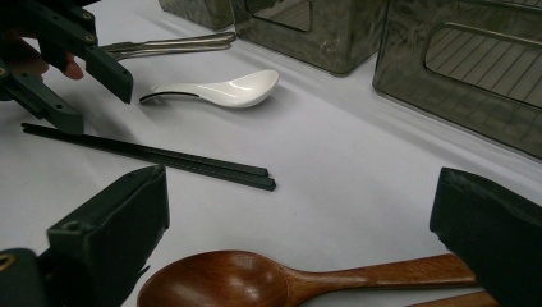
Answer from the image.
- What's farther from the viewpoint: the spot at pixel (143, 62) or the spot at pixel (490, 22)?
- Of the pair the spot at pixel (143, 62) and the spot at pixel (490, 22), the one farther out is the spot at pixel (143, 62).
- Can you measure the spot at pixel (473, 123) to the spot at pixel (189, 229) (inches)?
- distance from the spot at pixel (473, 123) to the spot at pixel (189, 229) is roughly 7.3 in
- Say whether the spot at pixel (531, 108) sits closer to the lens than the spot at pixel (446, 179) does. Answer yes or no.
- No
